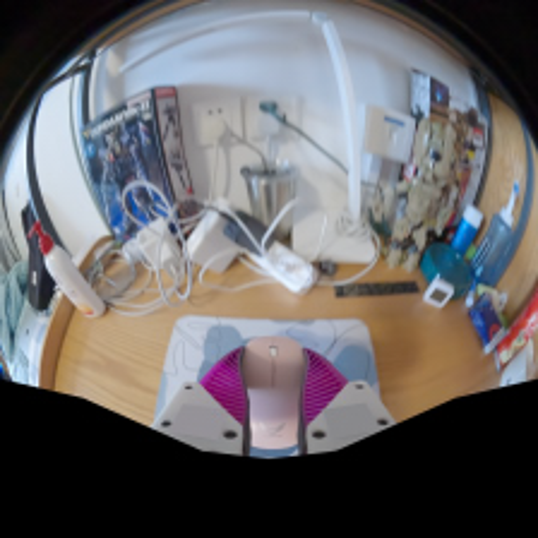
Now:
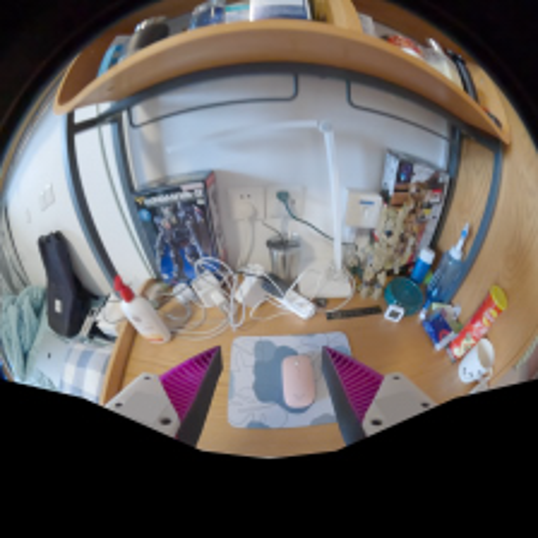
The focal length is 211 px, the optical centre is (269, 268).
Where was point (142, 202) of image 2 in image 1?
[89, 135]
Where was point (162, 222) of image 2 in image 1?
[106, 154]
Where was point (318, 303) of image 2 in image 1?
[321, 269]
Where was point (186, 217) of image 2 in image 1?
[130, 141]
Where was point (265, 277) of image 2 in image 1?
[229, 215]
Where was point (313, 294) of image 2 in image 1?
[314, 253]
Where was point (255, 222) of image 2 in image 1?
[231, 147]
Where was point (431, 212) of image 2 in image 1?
[474, 157]
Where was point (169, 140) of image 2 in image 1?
[131, 68]
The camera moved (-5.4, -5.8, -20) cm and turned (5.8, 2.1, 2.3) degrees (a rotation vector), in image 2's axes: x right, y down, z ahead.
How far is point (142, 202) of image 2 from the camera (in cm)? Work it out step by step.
Same point in image 1: (89, 135)
Lens distortion: too large to triangulate
Depth ~ 40.9 cm
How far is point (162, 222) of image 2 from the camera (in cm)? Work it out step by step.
Same point in image 1: (106, 154)
Lens distortion: too large to triangulate
Depth ~ 44.7 cm
